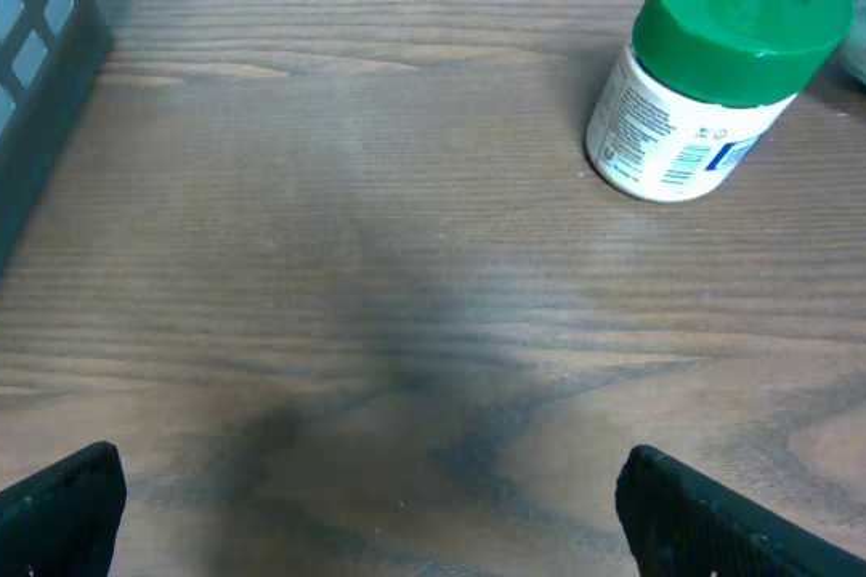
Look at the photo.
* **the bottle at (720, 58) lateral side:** Right
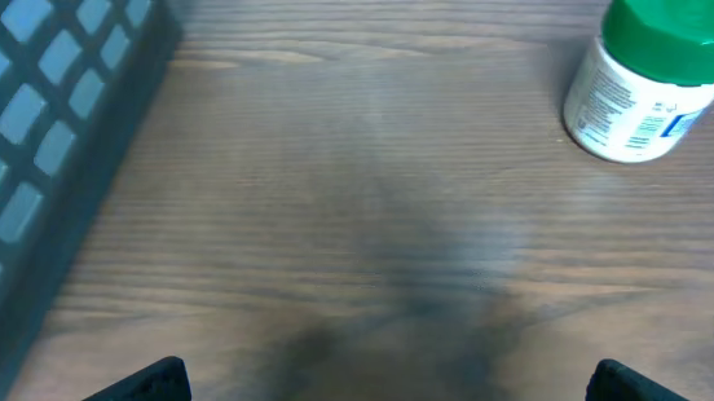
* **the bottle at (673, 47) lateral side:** Right
